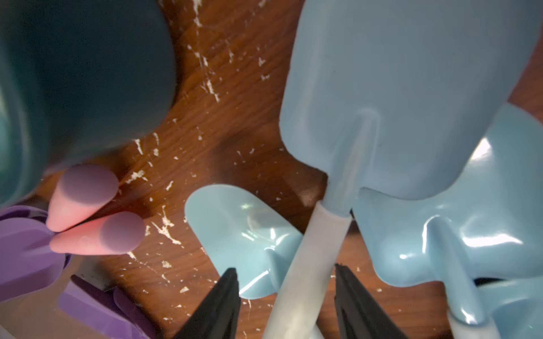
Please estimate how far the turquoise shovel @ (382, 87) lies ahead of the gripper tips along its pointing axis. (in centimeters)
1.8 centimeters.
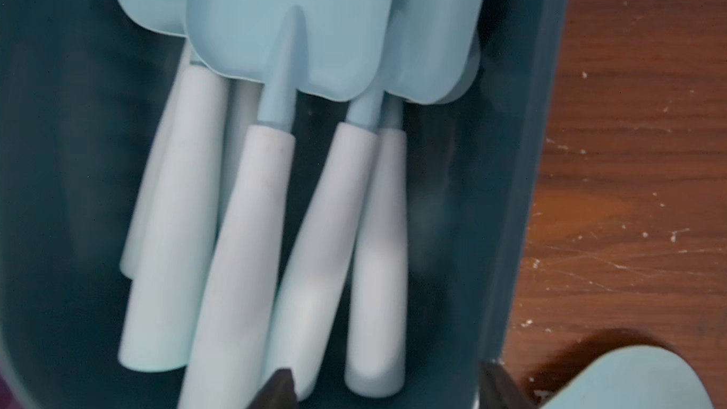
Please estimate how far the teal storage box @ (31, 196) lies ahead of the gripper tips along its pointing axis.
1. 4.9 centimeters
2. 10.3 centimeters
1
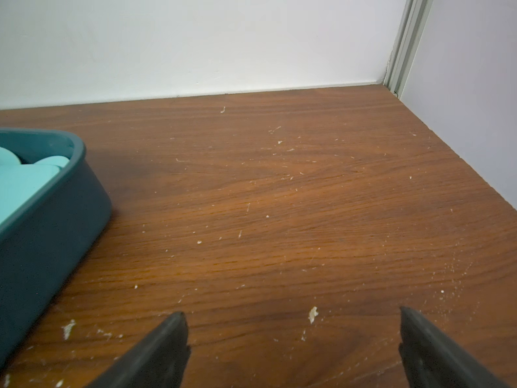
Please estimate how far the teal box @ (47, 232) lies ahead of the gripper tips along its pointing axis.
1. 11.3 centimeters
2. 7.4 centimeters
2
